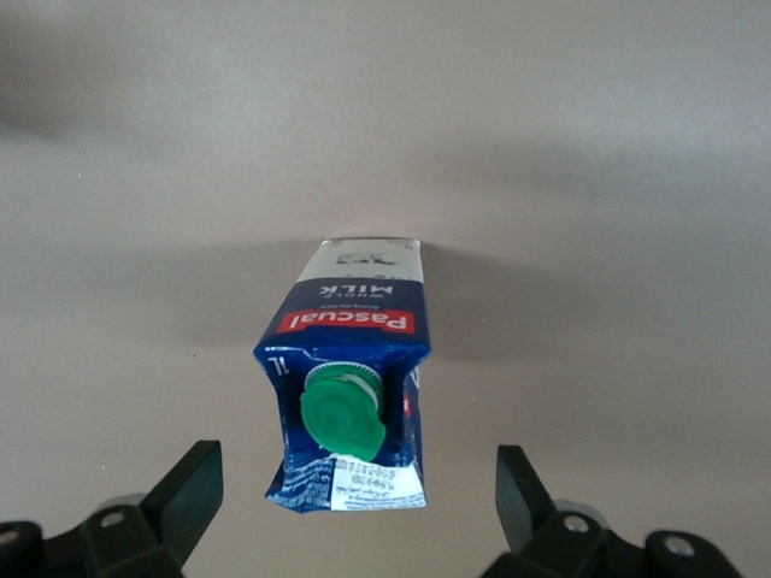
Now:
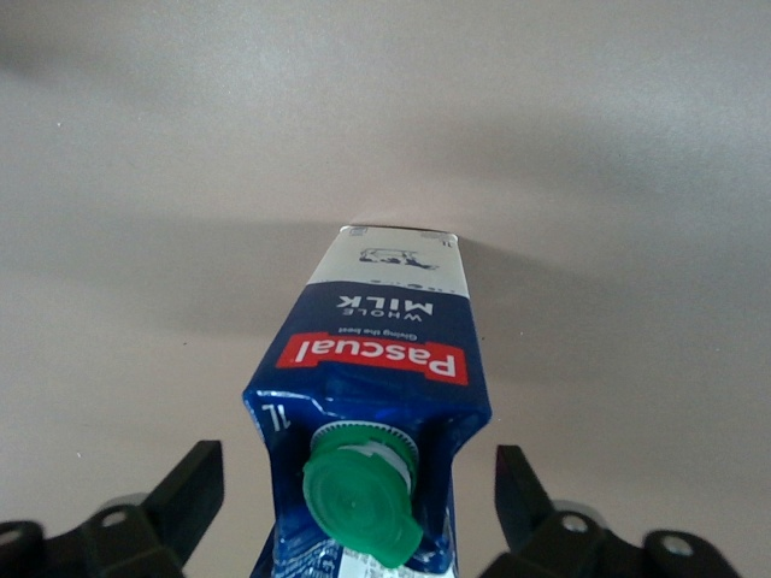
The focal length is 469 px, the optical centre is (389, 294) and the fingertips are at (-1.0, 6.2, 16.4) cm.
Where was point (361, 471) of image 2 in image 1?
[340, 392]
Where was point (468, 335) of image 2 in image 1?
[418, 304]
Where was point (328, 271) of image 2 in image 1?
[311, 272]
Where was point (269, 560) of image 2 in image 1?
[281, 474]
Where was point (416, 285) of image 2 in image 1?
[380, 276]
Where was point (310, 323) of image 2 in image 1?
[299, 305]
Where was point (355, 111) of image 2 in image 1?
[326, 145]
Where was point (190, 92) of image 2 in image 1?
[189, 141]
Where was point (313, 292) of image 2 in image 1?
[300, 286]
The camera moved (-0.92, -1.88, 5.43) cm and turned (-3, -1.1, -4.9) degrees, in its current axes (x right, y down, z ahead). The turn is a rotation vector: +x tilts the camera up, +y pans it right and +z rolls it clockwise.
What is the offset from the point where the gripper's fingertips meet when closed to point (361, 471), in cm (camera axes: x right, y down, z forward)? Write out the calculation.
In image 1: (340, 392)
Lens distortion: small
Without the rotation = (340, 392) rotated by (3, 1.1, 4.9) degrees = (342, 362)
Disparity in y = 362 - 471 = -109 px
Pixels from centre = 362 - 294 = 68 px
Depth = (focal length * move down - pixels from centre * move ahead) / disparity = (469 * (-1.88) - 68 * 5.43) / (-109) = (-881.72 - 369.24) / (-109) = -1250.96 / (-109) = 11.5 cm
Right of the camera = (x - centre x) * depth / focal length = (361 - 389) * 11.5 / 469 = -0.7 cm
Down from the camera = (y - centre y) * depth / focal length = (471 - 294) * 11.5 / 469 = 4.3 cm
Offset = (right, down, depth) - fingertips = (-0.7, 4.3, 11.5) - (-1.0, 6.2, 16.4) = (0.3, -1.9, -4.9) cm
Would the fingertips close on that exact spot? no
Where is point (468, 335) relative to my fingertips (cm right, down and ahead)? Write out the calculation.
In image 1: (418, 304)
Lens distortion: small
Without the rotation = (418, 304) rotated by (3, 1.1, 4.9) degrees = (427, 282)
Disparity in y = 282 - 335 = -53 px
Pixels from centre = 282 - 294 = -12 px
Depth = (focal length * move down - pixels from centre * move ahead) / disparity = (469 * (-1.88) - (-12) * 5.43) / (-53) = (-881.72 - (-65.16)) / (-53) = -816.56 / (-53) = 15.4 cm
Right of the camera = (x - centre x) * depth / focal length = (468 - 389) * 15.4 / 469 = 2.6 cm
Down from the camera = (y - centre y) * depth / focal length = (335 - 294) * 15.4 / 469 = 1.3 cm
Offset = (right, down, depth) - fingertips = (2.6, 1.3, 15.4) - (-1.0, 6.2, 16.4) = (3.6, -4.9, -1.0) cm
Would the fingertips close on that exact spot? no
